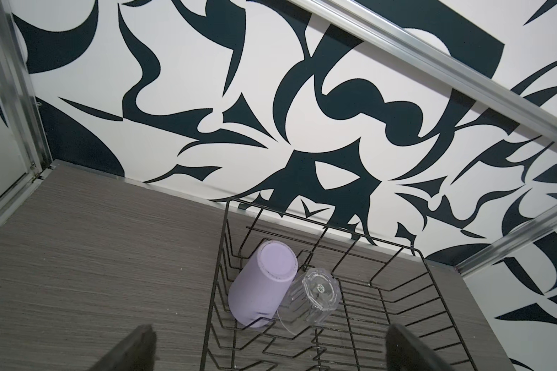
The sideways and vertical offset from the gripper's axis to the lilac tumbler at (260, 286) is 0.007 m to the left and 0.146 m down.
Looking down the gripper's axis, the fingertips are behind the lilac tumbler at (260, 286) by 0.176 m.
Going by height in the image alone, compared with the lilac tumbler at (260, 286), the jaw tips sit lower.
